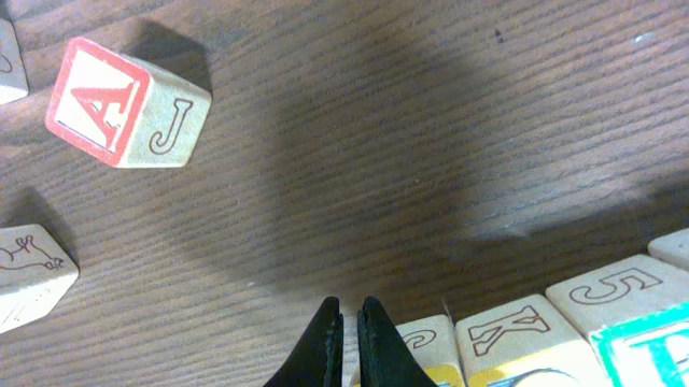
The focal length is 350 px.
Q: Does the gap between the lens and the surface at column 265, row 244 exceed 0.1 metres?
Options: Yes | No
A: Yes
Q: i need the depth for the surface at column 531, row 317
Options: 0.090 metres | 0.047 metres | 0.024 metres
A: 0.090 metres
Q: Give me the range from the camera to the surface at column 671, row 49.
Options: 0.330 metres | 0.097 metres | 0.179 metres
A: 0.097 metres
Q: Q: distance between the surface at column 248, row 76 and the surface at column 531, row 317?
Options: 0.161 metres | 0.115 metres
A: 0.115 metres
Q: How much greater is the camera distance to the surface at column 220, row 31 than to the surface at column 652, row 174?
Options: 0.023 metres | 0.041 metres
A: 0.023 metres
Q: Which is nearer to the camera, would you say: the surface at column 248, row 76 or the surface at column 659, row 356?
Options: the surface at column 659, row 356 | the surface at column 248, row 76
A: the surface at column 659, row 356
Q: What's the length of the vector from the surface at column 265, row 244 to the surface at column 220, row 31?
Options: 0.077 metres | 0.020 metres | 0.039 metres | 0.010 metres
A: 0.077 metres
